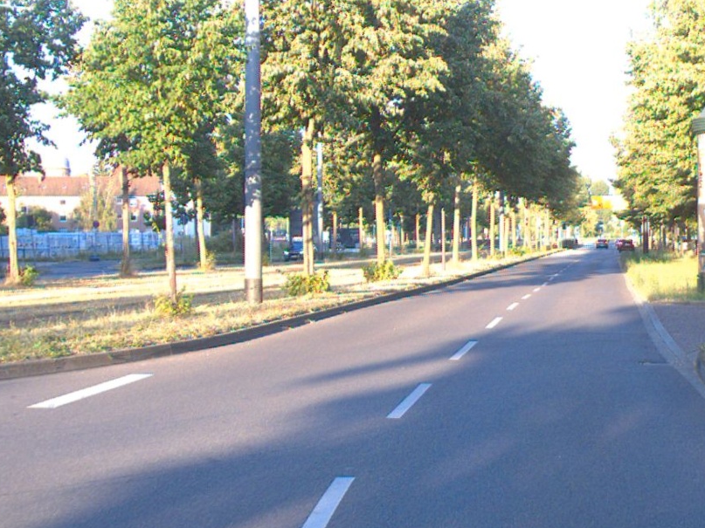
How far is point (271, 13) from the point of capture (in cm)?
3142

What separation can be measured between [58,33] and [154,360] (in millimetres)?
29258

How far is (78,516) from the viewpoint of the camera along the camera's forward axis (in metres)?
7.90

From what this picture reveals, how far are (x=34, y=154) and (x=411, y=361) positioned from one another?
29381 mm

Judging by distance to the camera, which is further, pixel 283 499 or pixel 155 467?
pixel 155 467

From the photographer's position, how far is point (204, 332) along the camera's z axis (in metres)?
19.5

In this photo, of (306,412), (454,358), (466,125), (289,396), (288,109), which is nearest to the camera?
(306,412)

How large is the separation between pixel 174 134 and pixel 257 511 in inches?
620

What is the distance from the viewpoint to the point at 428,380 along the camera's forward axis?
15069 millimetres

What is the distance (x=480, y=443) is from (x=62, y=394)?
4.97 m

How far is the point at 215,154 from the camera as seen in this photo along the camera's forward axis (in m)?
64.0

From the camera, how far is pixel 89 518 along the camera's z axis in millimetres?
7841

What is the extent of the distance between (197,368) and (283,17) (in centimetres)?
1638

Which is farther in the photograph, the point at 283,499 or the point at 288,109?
the point at 288,109

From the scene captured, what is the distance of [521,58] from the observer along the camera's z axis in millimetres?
60414

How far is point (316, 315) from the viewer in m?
25.5

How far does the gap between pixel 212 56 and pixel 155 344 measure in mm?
5948

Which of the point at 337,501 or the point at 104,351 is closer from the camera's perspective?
the point at 337,501

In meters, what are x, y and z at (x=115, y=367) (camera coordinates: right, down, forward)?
(-2.68, 1.12, 16.57)

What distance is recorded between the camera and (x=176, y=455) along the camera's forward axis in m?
9.92

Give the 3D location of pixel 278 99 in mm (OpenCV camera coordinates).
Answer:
(-1609, -3425, 31108)

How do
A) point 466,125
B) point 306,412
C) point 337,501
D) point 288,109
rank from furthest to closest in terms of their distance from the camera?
point 466,125 → point 288,109 → point 306,412 → point 337,501

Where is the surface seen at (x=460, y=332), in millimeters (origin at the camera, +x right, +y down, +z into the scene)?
(1723, 1051, 22446)
